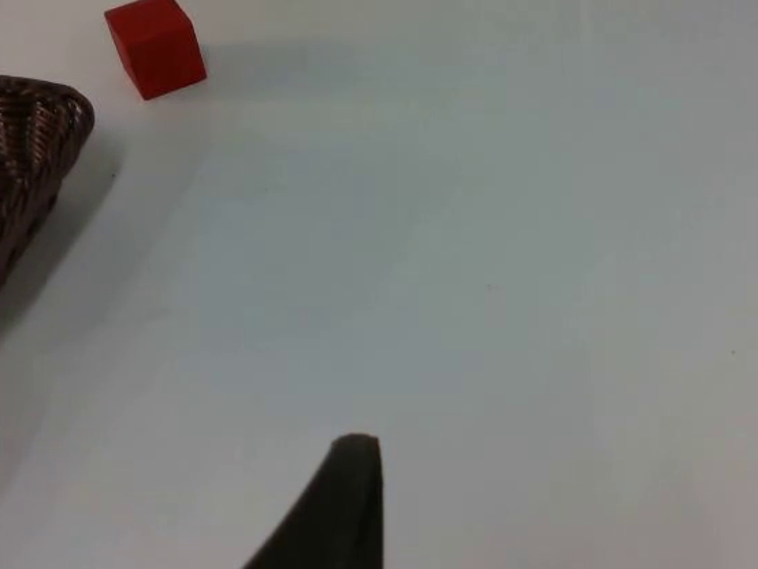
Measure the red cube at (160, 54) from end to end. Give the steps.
True size ≈ 6.6 cm
Endpoints: (141, 0), (173, 90)
Apparent size = √((173 − 141)² + (90 − 0)²) = 96 px
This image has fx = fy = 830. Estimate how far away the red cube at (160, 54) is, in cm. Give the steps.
Depth = focal length × true size ÷ apparent size = 830 × 6.6 ÷ 96 = 57.1 cm
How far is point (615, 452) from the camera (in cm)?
41.7
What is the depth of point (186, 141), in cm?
57.9
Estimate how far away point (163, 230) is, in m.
0.525
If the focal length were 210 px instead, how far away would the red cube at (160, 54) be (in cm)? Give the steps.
Depth = focal length × true size ÷ apparent size = 210 × 6.6 ÷ 96 = 14.4 cm
